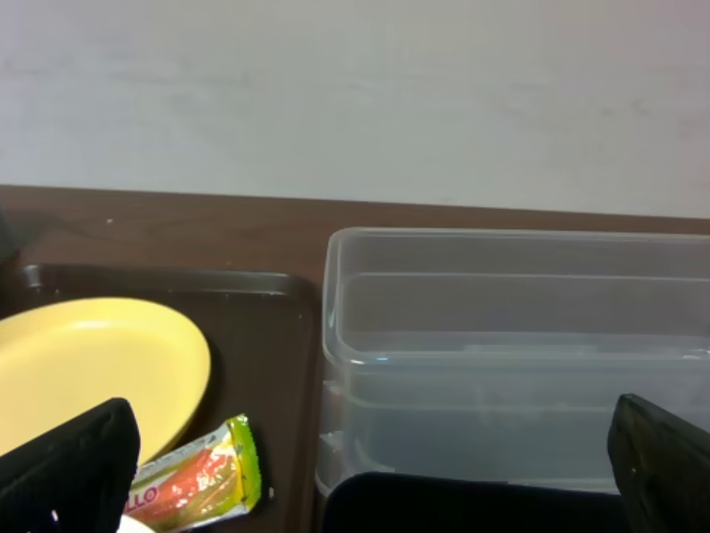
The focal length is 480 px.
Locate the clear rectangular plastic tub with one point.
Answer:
[546, 341]

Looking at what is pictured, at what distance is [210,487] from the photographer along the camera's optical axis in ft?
0.833

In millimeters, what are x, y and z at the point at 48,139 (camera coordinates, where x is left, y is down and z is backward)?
(378, -156, -594)

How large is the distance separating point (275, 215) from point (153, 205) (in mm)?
151

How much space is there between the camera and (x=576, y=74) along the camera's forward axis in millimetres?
538

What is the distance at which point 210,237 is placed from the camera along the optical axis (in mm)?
521

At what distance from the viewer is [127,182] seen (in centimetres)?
61.9

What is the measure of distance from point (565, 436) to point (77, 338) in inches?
13.48

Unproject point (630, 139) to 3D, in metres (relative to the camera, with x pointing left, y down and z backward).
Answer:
(-0.335, -0.153, -0.571)

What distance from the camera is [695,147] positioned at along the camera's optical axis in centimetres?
57.3

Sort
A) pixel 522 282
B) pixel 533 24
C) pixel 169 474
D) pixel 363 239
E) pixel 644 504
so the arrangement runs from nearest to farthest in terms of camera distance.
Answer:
pixel 644 504 → pixel 169 474 → pixel 363 239 → pixel 522 282 → pixel 533 24

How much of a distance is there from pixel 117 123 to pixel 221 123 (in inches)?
4.98

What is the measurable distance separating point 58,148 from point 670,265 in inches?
26.29

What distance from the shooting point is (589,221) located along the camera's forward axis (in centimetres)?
60.1

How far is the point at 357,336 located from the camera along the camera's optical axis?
37.2cm

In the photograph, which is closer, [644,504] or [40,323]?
[644,504]

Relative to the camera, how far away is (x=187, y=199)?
1.991 ft

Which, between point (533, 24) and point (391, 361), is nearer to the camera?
point (391, 361)
